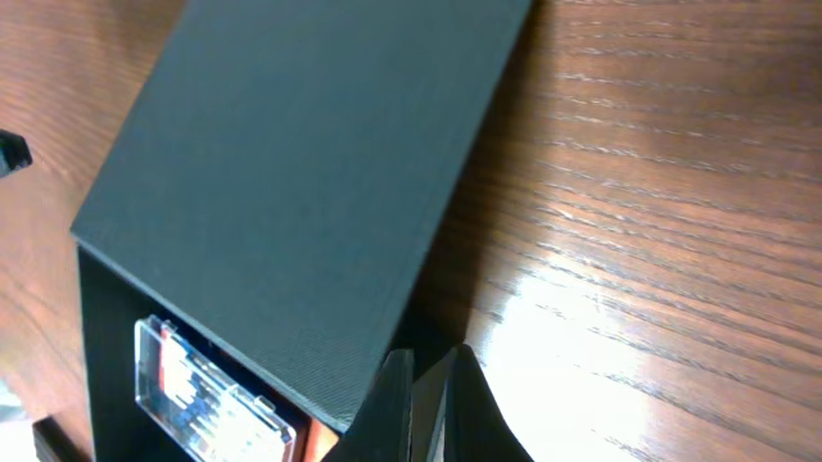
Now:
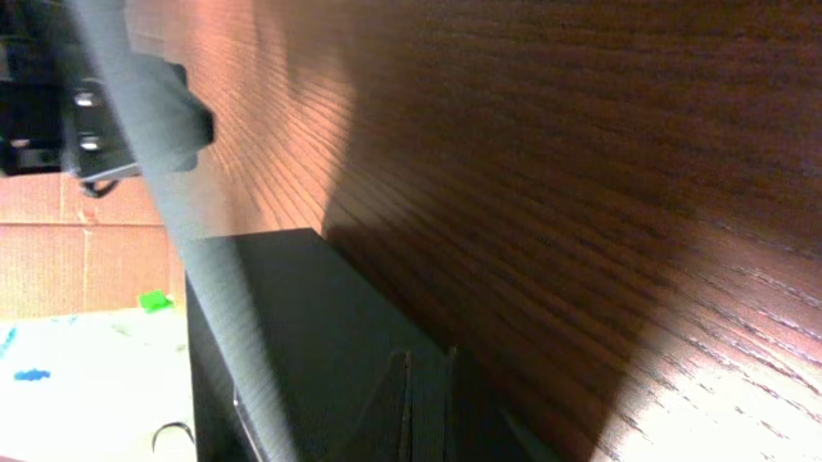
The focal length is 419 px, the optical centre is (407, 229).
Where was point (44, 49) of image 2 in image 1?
out of view
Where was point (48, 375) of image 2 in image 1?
out of view
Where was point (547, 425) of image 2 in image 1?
[432, 305]
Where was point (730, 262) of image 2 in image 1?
[521, 157]
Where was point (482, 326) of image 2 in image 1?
hidden
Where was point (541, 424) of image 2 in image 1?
[428, 306]
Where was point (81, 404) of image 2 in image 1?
out of view
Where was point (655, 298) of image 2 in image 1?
[486, 191]
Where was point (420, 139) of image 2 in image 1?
hidden
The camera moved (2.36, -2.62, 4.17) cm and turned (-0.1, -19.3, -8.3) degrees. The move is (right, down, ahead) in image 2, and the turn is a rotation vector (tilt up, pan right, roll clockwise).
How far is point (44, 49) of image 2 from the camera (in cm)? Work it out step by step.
Match in image 1: out of view, so can't triangulate
Estimated depth ~ 18.8 cm
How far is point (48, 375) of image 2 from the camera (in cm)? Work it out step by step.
Match in image 1: out of view, so can't triangulate
Estimated depth ~ 84.9 cm
